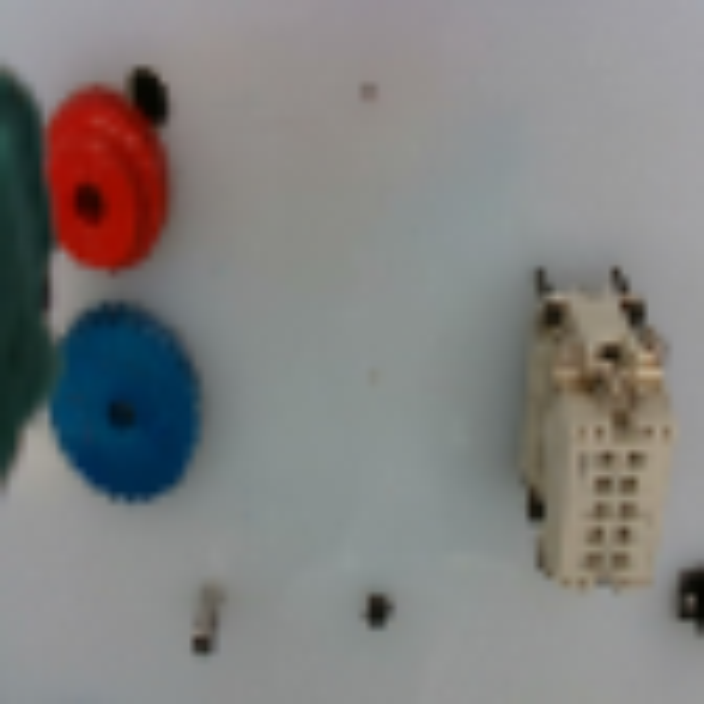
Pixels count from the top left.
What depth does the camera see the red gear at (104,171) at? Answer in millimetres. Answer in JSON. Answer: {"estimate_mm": 277}
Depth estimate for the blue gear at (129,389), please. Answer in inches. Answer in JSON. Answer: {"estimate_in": 12}
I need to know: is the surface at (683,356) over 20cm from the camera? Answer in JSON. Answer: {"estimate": true}
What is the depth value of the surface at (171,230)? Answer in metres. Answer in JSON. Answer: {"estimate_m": 0.30}
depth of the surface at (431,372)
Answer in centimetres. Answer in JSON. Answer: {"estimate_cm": 30}
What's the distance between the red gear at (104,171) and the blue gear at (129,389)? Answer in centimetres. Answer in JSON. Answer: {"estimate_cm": 11}
